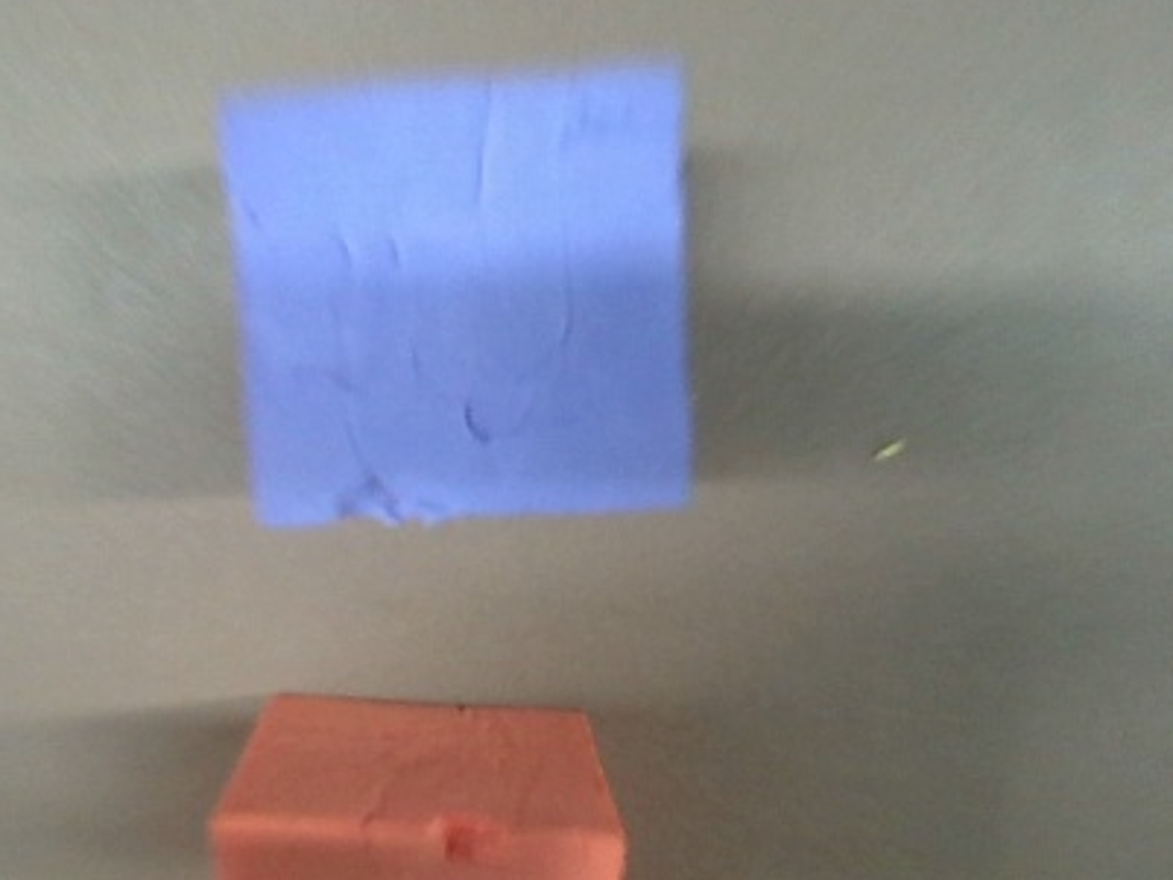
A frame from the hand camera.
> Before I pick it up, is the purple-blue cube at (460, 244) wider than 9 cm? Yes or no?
No.
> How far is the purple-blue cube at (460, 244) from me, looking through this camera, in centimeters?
15.8 cm.
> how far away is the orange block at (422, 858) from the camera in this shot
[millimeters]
171 mm.
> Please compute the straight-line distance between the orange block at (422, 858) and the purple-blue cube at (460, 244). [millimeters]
90 mm.
